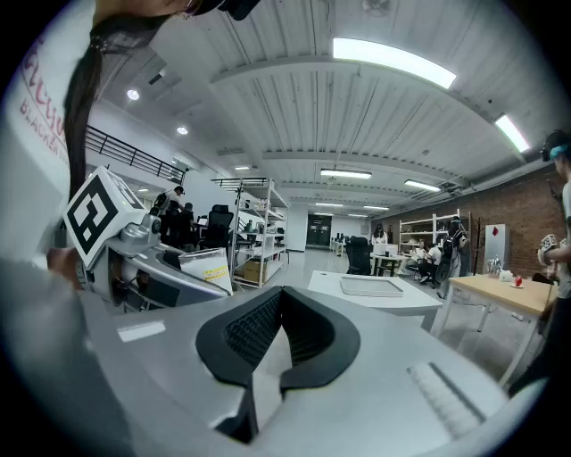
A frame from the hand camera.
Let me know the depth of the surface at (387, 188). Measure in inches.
Approximately 140 inches.

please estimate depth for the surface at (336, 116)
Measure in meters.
Approximately 1.48 meters.

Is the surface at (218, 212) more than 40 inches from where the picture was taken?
Yes.

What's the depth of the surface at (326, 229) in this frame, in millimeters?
Approximately 5546 millimeters.

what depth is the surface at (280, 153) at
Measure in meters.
Approximately 2.49 meters.

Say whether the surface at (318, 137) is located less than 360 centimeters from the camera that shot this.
Yes.

